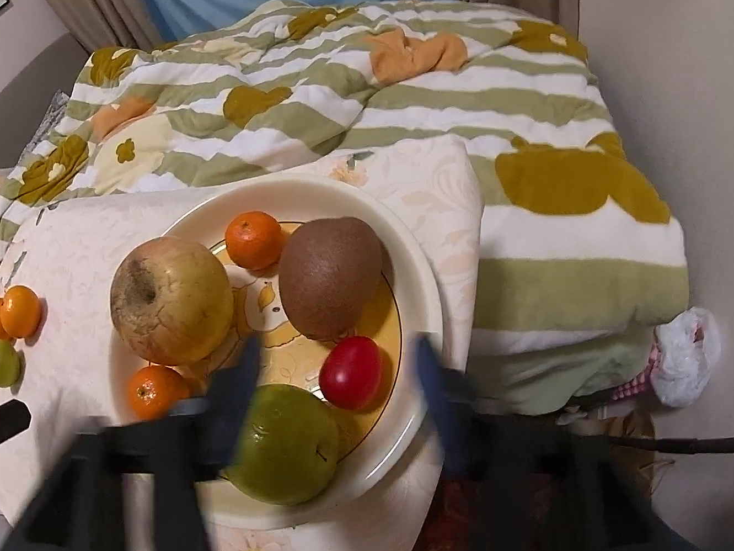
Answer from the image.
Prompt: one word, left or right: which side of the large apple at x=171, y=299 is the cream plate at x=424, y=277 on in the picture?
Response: right

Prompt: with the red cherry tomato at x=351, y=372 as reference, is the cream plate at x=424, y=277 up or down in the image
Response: up

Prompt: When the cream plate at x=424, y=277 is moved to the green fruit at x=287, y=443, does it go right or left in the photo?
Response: left

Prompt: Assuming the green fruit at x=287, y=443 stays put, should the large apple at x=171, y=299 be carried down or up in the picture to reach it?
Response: down

